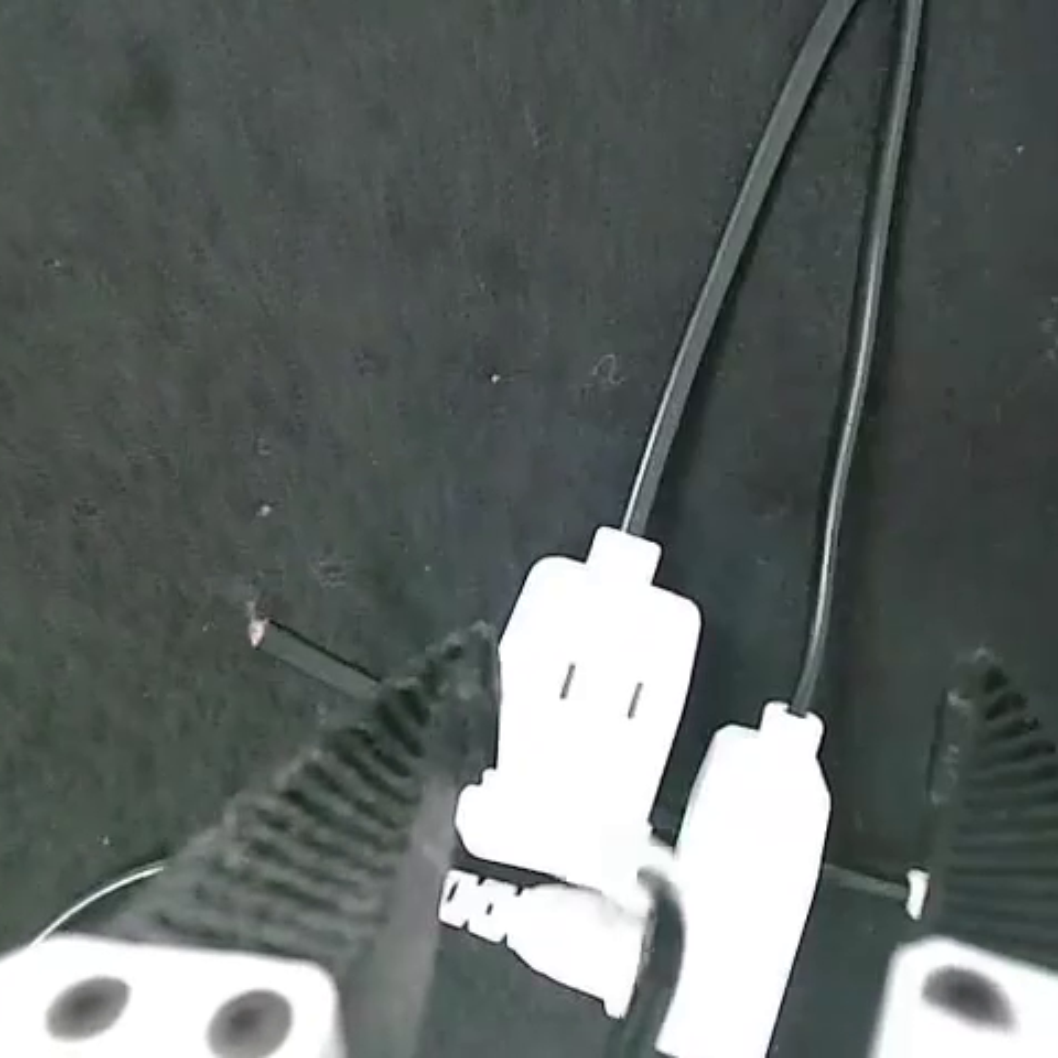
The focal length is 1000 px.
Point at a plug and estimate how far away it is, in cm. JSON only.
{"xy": [750, 849], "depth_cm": 15.5}
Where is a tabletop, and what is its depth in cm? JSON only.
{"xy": [230, 265], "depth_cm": 17.3}
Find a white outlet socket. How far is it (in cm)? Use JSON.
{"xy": [591, 706], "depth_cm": 15.7}
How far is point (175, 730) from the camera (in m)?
0.18
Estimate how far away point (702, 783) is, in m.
0.16
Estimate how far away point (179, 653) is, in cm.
18.0
